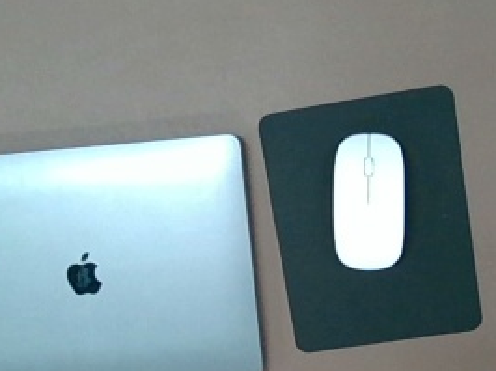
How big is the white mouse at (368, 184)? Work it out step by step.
Physical size: about 11.0 cm
Edges: (368, 135), (368, 269)
Apparent size = 269 - 135 = 134 px
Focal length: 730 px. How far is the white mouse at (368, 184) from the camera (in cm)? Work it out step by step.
Depth = focal length * physical size / apparent size = 730 * 11.0 / 134 = 59.9 cm
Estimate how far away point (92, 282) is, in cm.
62.8
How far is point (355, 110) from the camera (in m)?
0.596
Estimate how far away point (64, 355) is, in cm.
64.4
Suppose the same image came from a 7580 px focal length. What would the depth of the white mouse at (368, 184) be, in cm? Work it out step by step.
Depth = focal length * physical size / apparent size = 7580 * 11.0 / 134 = 622.2 cm
